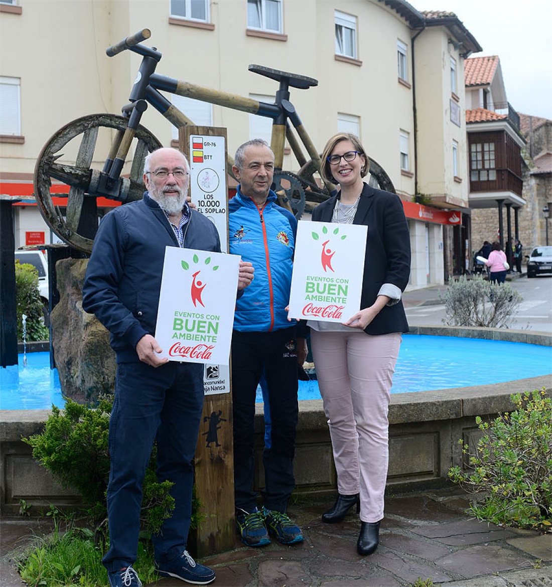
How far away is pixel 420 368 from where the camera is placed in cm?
818

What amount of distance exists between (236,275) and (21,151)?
682 inches

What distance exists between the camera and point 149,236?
3.12 m

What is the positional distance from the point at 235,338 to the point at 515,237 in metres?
45.6

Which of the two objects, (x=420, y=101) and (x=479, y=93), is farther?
(x=479, y=93)

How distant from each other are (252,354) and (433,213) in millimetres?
26779

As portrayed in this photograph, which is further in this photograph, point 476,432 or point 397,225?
point 476,432

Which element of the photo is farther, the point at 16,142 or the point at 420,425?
the point at 16,142

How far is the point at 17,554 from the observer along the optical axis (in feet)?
11.6

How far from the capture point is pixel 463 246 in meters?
38.7

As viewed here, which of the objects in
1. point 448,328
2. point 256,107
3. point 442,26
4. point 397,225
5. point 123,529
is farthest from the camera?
point 442,26

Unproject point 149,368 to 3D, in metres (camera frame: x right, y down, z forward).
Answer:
(-0.54, 0.32, 3.06)

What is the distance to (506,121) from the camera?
35.6 m

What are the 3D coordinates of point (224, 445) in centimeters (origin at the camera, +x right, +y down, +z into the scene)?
(-26, 77, 363)

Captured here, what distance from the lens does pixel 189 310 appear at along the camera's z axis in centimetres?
315

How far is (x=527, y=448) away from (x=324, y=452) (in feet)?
3.87

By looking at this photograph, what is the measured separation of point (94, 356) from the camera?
224 inches

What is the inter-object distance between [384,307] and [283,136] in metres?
4.10

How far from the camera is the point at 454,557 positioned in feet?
11.5

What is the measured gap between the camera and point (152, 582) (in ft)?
10.7

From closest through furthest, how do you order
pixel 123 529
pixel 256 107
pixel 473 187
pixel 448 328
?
pixel 123 529, pixel 256 107, pixel 448 328, pixel 473 187

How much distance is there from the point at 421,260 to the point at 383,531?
84.6ft

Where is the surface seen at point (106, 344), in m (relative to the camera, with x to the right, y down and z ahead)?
(-1.35, 0.41, 5.71)
